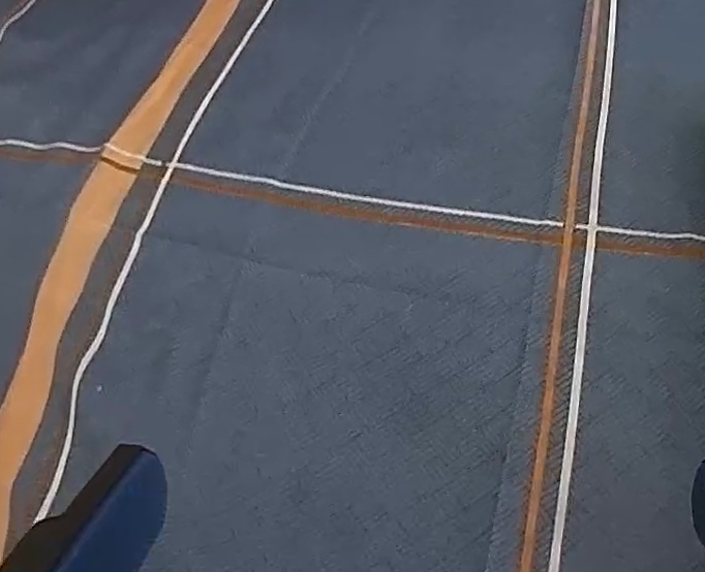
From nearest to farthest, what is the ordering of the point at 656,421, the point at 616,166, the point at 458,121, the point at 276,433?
the point at 656,421 < the point at 276,433 < the point at 616,166 < the point at 458,121

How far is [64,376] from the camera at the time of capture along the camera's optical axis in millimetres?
263

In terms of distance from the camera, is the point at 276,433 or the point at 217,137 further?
the point at 217,137

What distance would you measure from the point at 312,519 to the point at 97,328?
131 mm

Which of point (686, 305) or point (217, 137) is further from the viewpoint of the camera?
point (217, 137)

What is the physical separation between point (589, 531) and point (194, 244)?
0.202m

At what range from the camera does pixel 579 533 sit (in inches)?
7.58

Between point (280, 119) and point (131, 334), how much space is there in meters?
0.126

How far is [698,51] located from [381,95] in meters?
0.165

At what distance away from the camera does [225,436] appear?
236mm

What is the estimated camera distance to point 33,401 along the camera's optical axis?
0.260 meters

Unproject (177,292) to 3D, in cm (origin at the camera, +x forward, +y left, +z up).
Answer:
(27.0, 7.7, -0.3)

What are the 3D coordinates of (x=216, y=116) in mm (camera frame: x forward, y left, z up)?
(316, 72, 87)

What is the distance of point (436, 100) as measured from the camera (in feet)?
0.953

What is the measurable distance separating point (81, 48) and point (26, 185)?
114 mm

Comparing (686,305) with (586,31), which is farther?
(586,31)

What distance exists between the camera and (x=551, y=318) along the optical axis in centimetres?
23.1

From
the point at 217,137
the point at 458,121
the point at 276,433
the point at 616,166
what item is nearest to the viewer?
the point at 276,433

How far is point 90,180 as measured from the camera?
0.313m

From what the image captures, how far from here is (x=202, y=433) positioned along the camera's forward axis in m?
0.238

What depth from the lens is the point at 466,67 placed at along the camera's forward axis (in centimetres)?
29.7

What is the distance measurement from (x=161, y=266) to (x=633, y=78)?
0.239 m

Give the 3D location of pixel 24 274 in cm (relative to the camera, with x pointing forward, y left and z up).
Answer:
(29.4, 16.9, 0.5)
